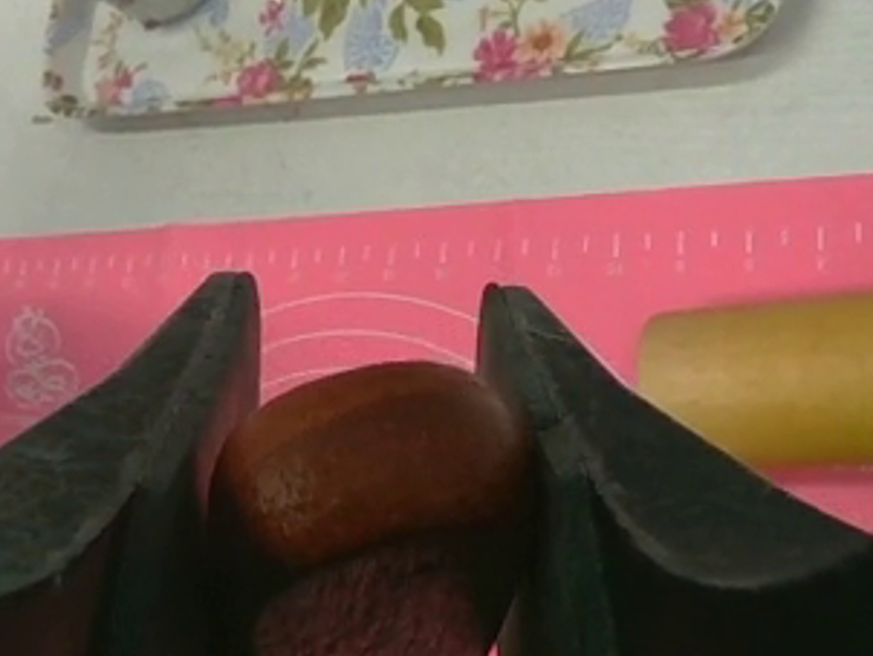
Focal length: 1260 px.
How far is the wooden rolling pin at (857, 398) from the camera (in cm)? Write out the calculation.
Actual size ~ 3.8 cm
Edges: (854, 293), (860, 460)
Size in pixels = sqrt((860 - 854)**2 + (460 - 293)**2) = 167 px
Depth = focal length * actual size / size in pixels = 1260 * 3.8 / 167 = 28.7 cm
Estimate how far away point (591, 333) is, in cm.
35.9
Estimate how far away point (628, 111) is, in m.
0.373
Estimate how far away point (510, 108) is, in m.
0.395
